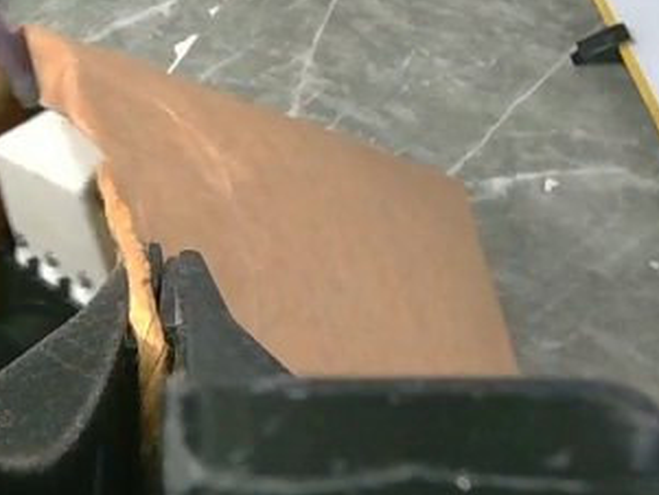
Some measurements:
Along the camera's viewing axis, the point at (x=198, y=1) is 60.8 centimetres out.
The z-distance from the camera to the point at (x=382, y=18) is 60.9 centimetres.
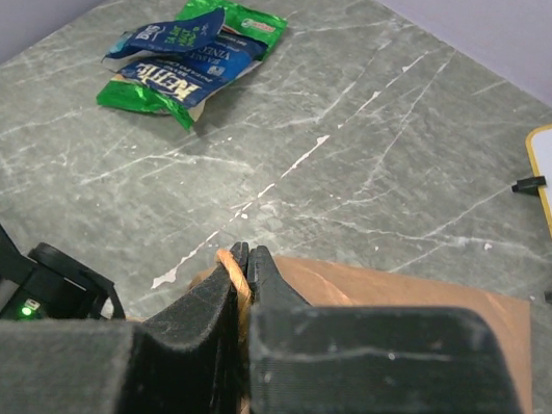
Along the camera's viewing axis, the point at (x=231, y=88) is 64.5 centimetres out.
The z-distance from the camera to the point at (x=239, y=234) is 54.0 centimetres.
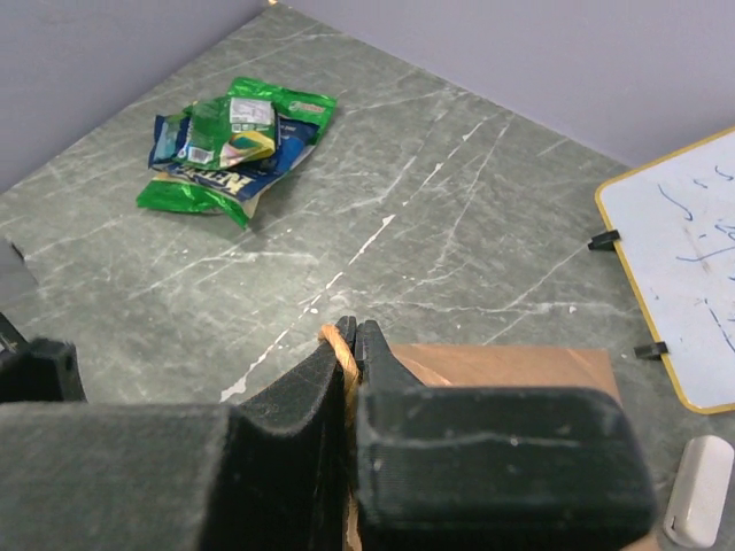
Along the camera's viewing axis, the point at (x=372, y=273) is 58.2 centimetres out.
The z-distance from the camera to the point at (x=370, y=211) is 63.0 centimetres.
